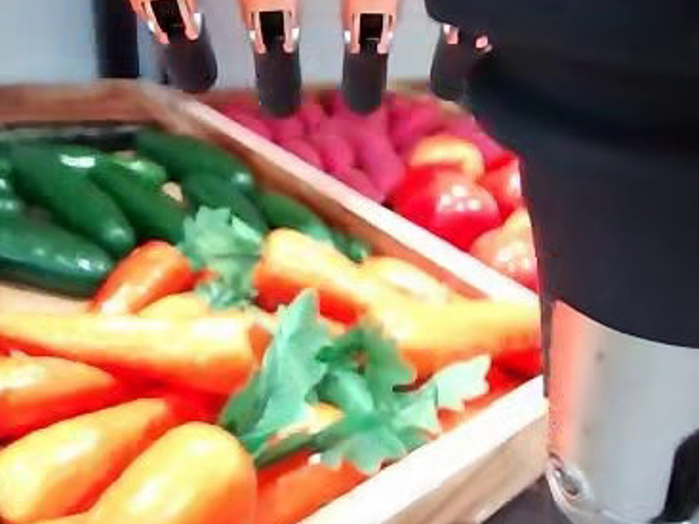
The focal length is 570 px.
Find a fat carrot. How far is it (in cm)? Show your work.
Location: (136, 273)
Edges: (94, 297), (185, 258)
Apparent span = sqrt((185 - 94)^2 + (297 - 258)^2) = 99 px
Actual span: about 5.0 cm
Distance = focal length * actual span / apparent span = 570 * 5.0 / 99 = 28.8 cm
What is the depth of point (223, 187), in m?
0.405
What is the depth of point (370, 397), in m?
0.224
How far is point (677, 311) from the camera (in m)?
0.060
